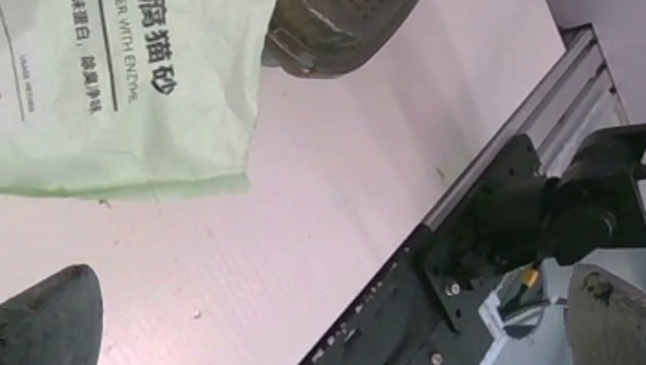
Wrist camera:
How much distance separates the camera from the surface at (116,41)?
28.2 cm
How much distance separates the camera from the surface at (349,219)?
53.5 cm
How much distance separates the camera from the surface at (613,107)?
84.7 cm
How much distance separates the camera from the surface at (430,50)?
63.0 cm
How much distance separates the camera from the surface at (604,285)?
12.8 cm
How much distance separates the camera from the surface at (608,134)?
55.4 cm
